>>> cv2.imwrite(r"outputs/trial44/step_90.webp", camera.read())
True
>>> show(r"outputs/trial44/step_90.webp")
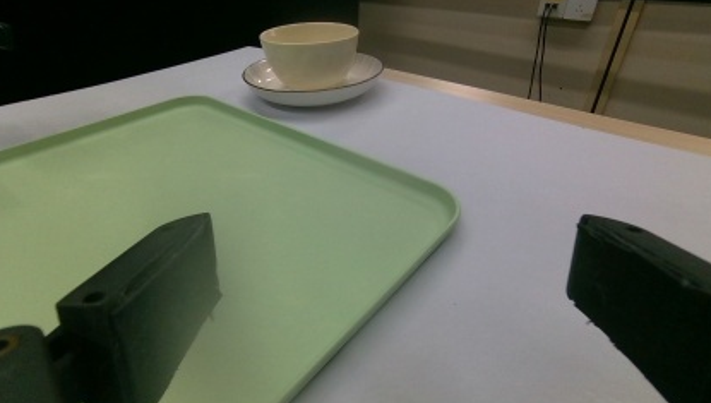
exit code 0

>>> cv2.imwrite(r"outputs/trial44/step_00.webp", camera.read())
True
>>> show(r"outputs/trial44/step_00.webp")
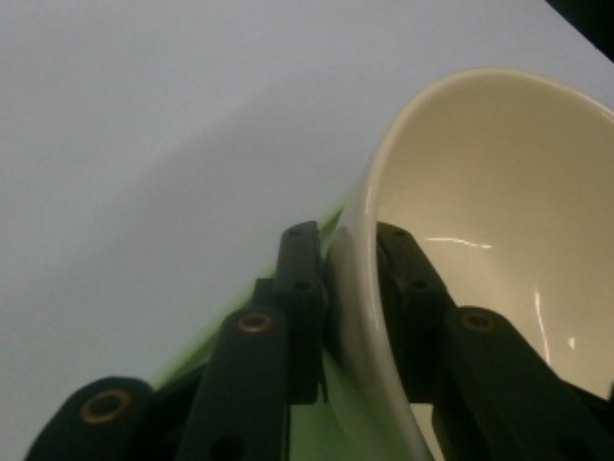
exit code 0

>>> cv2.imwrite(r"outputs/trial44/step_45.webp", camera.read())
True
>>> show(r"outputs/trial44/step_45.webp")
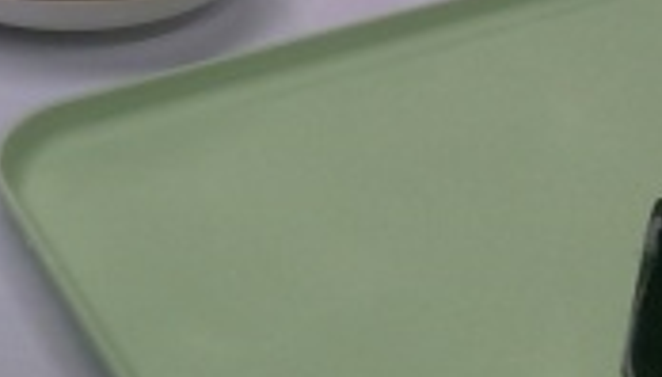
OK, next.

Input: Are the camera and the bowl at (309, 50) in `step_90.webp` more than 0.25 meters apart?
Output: yes
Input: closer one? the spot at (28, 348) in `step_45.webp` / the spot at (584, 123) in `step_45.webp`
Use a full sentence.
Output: Comparing the spot at (28, 348) in `step_45.webp` with the spot at (584, 123) in `step_45.webp`, the nearer to the camera is the spot at (28, 348) in `step_45.webp`.
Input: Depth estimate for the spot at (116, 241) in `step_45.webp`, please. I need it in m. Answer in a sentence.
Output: The distance between the camera and the spot at (116, 241) in `step_45.webp` comes out to 0.235 meters.
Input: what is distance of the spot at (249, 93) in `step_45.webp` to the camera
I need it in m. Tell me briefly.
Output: The spot at (249, 93) in `step_45.webp` sits 0.305 meters from the camera.
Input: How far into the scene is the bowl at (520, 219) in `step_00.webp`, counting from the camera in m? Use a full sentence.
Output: The bowl at (520, 219) in `step_00.webp` appears at a camera distance of 0.138 meters.
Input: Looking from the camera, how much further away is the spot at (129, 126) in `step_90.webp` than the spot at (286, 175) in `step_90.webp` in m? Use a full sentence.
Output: The spot at (129, 126) in `step_90.webp` sits deeper in the scene than the spot at (286, 175) in `step_90.webp`, by 0.094 meters.
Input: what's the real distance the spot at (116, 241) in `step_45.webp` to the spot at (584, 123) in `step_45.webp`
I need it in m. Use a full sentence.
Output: Measured in 3D, the distance from the spot at (116, 241) in `step_45.webp` to the spot at (584, 123) in `step_45.webp` is 0.182 meters.
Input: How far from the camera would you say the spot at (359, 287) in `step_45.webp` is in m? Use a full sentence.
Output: The spot at (359, 287) in `step_45.webp` is at a depth of 0.240 meters.
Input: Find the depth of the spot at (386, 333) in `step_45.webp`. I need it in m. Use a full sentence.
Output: Relative to the camera, the spot at (386, 333) in `step_45.webp` sits at a depth of 0.228 meters.
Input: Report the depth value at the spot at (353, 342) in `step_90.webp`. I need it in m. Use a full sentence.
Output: Looking through the camera, the spot at (353, 342) in `step_90.webp` is about 0.194 meters away.
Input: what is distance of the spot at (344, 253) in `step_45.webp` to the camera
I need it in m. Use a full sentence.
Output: The distance from the camera to the spot at (344, 253) in `step_45.webp` is 0.249 meters.
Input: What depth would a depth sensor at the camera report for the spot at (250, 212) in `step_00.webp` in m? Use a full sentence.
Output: In camera coordinates, the spot at (250, 212) in `step_00.webp` has a depth of 0.140 meters.
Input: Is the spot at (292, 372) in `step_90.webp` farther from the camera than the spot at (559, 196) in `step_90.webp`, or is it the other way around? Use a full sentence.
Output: Of the spot at (292, 372) in `step_90.webp` and the spot at (559, 196) in `step_90.webp`, the one farther from the camera is the spot at (559, 196) in `step_90.webp`.
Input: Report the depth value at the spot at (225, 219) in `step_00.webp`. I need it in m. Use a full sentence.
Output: From where the picture was taken, the spot at (225, 219) in `step_00.webp` is about 0.136 meters away.
